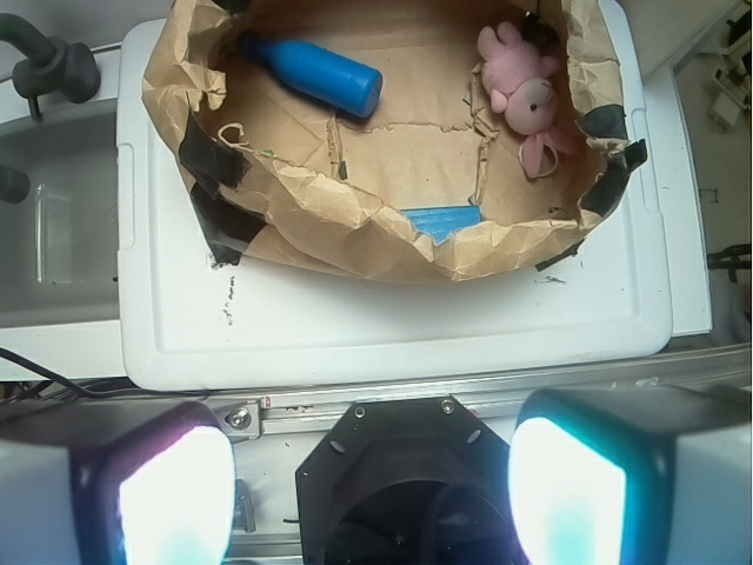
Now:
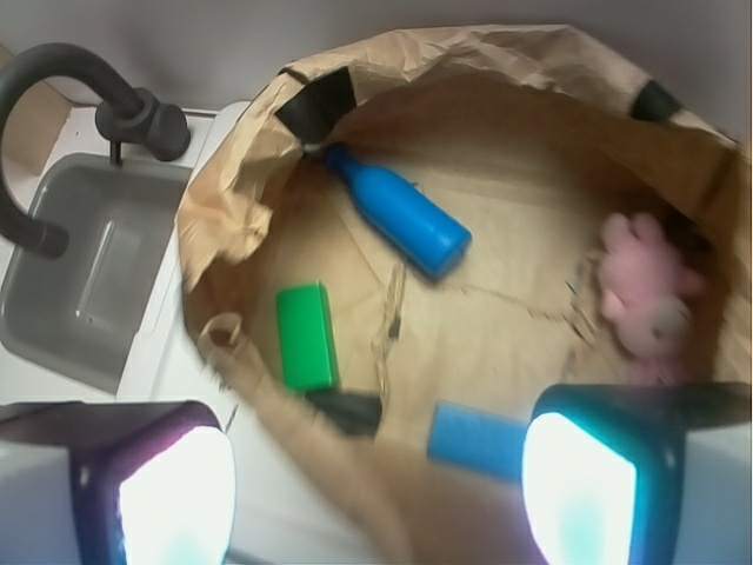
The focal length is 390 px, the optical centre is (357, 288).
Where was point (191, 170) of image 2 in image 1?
[113, 98]
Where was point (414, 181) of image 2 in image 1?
[323, 47]
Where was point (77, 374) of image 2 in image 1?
[73, 310]
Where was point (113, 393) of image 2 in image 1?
[115, 310]
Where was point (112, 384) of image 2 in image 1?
[111, 303]
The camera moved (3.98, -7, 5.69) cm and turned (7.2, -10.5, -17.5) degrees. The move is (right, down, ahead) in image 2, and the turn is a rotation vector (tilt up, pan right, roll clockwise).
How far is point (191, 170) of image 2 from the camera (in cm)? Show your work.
Match in image 1: (113, 98)
Lens distortion: too large to triangulate
Depth ~ 30.0 cm
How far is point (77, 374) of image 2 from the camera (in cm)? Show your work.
Match in image 1: (73, 310)
Lens distortion: too large to triangulate
Depth ~ 28.2 cm
